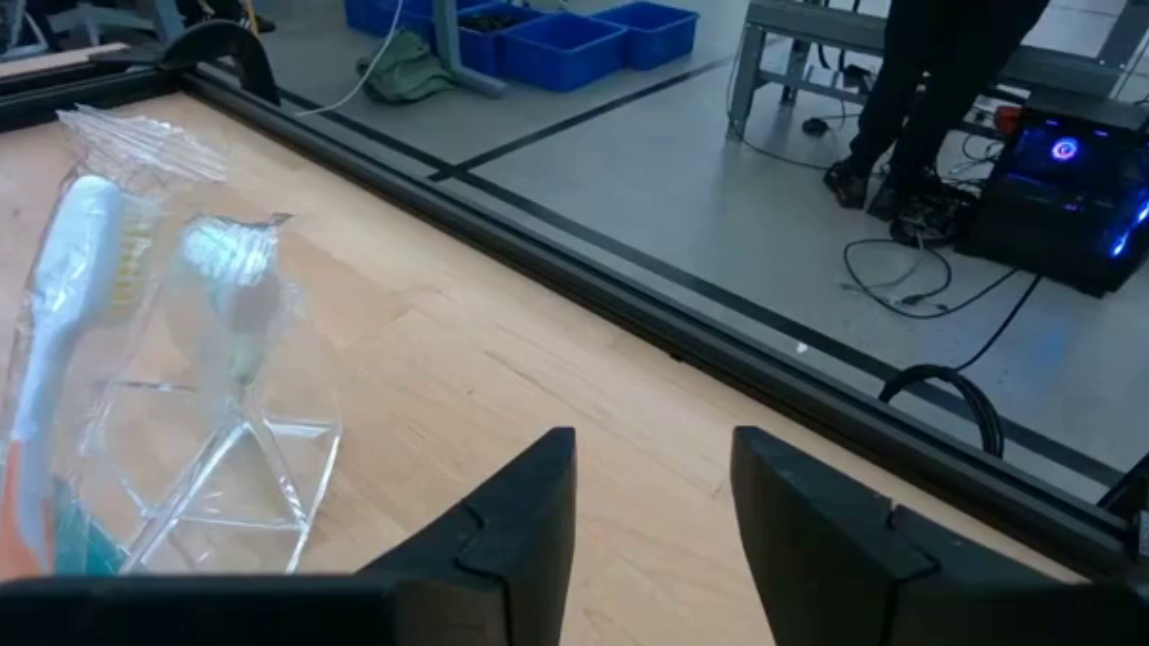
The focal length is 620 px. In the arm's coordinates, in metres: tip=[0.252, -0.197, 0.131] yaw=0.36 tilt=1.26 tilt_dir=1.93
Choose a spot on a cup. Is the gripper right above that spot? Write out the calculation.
Cup: pixel (211, 409)
Spot straight below the gripper: below the picture
Error right in the picture: about -0.190 m
Error up in the picture: about 0.132 m
Picture right, in the arm's axes = (cos(yaw), sin(yaw)) = (cos(0.36), sin(0.36)) = (0.936, 0.352)
Picture up, in the arm's axes = (-sin(yaw), cos(yaw)) = (-0.352, 0.936)
Move = error right * picture right + error up * picture up = -0.190 * (0.936, 0.352) + 0.132 * (-0.352, 0.936) = (-0.224, 0.057) m
Goal = tip + move = (0.252, -0.197) + (-0.224, 0.057) = (0.028, -0.140) m
Length of the move = sqrt((-0.224)^2 + 0.057^2) = 0.231 m
Lined up (within 0.02 m)? 0.231 >= 0.02, so no
